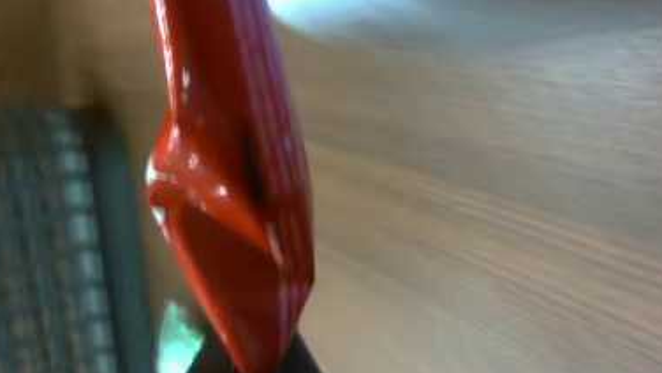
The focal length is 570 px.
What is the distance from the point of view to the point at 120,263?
0.51 meters

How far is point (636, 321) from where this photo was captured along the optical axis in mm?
128

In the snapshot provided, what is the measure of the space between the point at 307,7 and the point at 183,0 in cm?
14.0

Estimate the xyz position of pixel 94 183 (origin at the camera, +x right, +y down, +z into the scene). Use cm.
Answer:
(-20.6, -0.2, 47.5)

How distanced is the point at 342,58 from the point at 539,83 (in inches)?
2.99

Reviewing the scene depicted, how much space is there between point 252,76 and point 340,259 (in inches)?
6.13

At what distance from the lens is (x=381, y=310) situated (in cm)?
20.6

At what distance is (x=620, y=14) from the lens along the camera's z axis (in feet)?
0.37

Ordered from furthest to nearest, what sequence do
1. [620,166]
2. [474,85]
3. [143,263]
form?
[143,263] → [474,85] → [620,166]

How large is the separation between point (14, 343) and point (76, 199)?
134 mm

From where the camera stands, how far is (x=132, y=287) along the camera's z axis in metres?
0.53

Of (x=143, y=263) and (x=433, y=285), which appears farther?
(x=143, y=263)

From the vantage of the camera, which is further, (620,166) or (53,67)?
(53,67)

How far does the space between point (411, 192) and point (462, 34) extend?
52 mm

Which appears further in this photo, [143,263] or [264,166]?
[143,263]

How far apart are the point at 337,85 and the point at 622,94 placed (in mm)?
98

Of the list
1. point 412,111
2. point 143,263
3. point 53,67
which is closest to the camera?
point 412,111

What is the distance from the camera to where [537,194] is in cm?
14.0

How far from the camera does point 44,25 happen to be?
72.8 centimetres

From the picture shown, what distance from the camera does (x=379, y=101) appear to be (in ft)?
0.59

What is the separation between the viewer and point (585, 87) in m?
0.12

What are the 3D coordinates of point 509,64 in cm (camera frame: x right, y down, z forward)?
(4.1, -2.9, 13.8)

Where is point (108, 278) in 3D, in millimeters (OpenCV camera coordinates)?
(-203, 85, 506)
